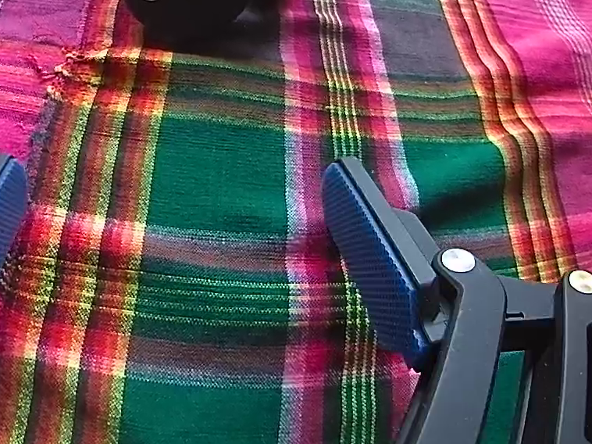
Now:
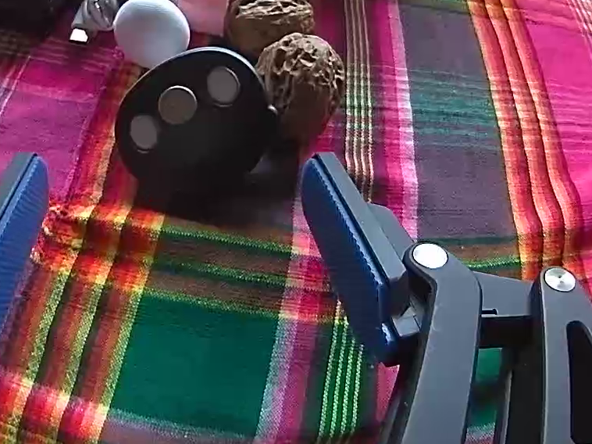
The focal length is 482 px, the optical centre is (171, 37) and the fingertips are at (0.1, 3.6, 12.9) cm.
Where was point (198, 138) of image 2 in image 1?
out of view
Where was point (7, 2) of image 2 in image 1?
out of view
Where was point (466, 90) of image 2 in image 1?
out of view
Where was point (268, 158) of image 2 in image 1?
[250, 9]
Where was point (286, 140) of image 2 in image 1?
out of view
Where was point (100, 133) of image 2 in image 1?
out of view
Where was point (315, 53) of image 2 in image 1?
out of view
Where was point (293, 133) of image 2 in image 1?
out of view
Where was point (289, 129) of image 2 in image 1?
out of view
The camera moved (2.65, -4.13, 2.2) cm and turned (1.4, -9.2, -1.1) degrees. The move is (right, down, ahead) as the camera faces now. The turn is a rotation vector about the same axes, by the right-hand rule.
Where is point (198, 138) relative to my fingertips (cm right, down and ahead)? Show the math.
Same point in image 1: out of view, so can't triangulate
Depth ≈ 12.9 cm
Right of the camera = (x − centre x) × depth / focal length = (198 − 171) × 12.9 / 482 = 0.7 cm
Down from the camera = (y − centre y) × depth / focal length = (138 − 37) × 12.9 / 482 = 2.7 cm
From the fingertips = (right, down, depth) − fingertips = (0.7, 2.7, 12.9) − (0.1, 3.6, 12.9) = (0.6, -0.9, 0.0) cm
Between the fingers? yes
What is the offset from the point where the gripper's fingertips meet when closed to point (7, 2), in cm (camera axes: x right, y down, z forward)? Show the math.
Same point in image 1: out of view, so can't triangulate
Depth ≈ 17.4 cm
Right of the camera ≈ -6.2 cm
Down from the camera ≈ -1.3 cm
From the fingertips = (right, down, depth) − fingertips = (-6.2, -1.3, 17.4) − (0.1, 3.6, 12.9) = (-6.3, -4.9, 4.5) cm
Between the fingers? no
